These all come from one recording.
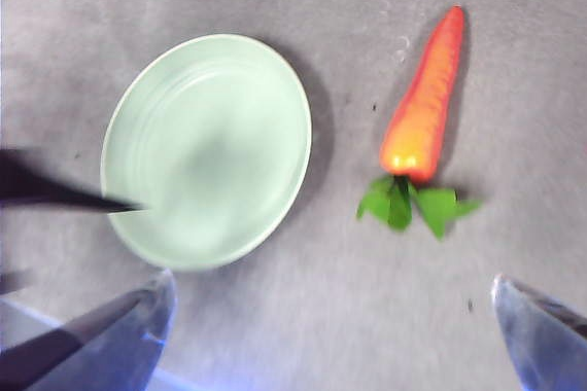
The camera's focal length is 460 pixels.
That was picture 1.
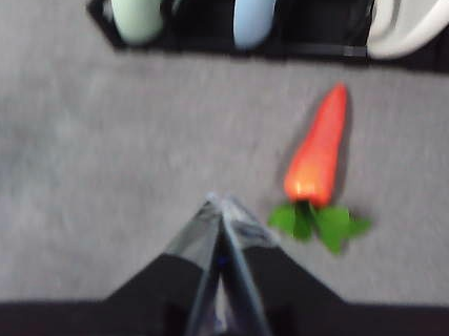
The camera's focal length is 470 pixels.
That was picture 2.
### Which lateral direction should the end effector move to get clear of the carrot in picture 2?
Left

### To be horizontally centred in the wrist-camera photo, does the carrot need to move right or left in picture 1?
Left

